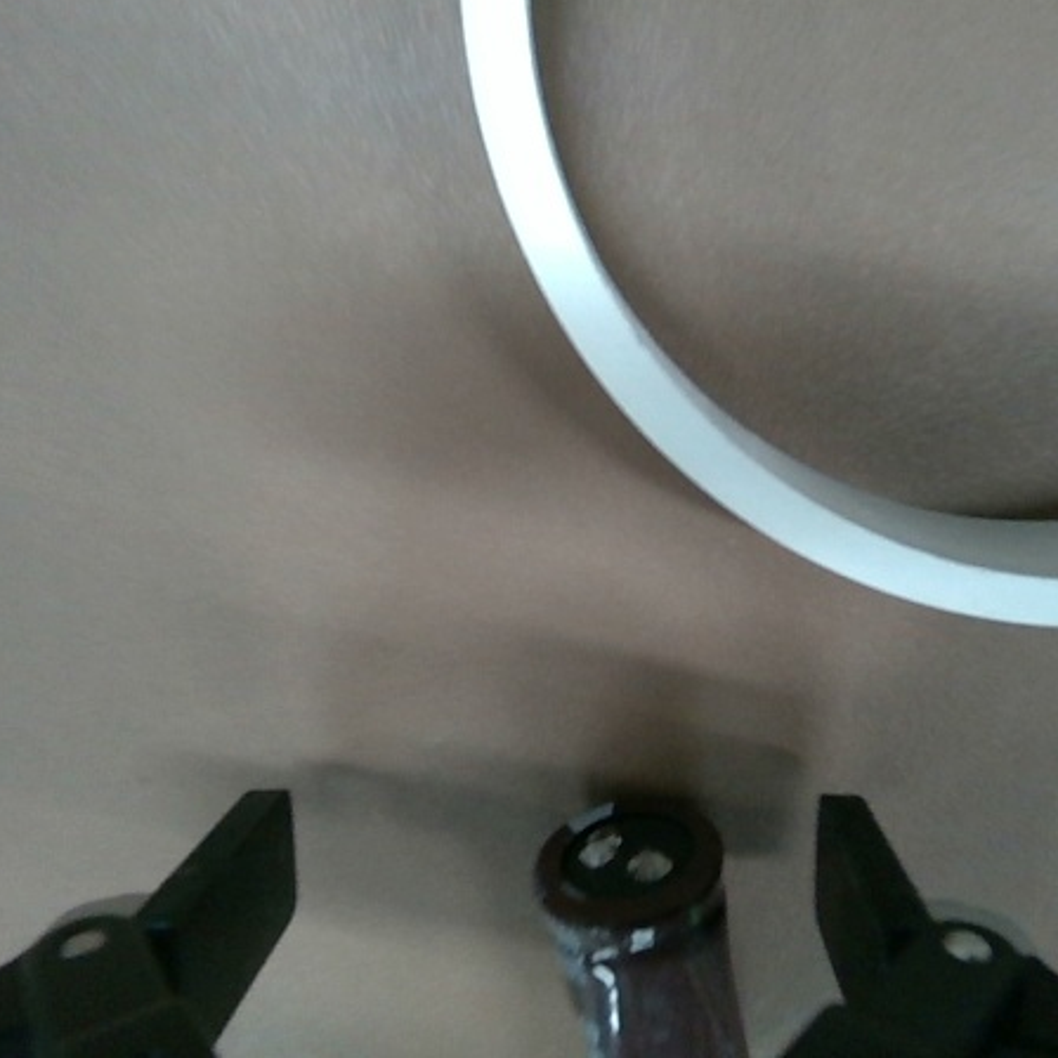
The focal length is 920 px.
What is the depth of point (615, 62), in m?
0.12
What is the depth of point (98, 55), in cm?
12.5
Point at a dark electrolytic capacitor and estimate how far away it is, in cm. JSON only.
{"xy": [629, 874], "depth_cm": 14.0}
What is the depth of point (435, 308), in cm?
13.3
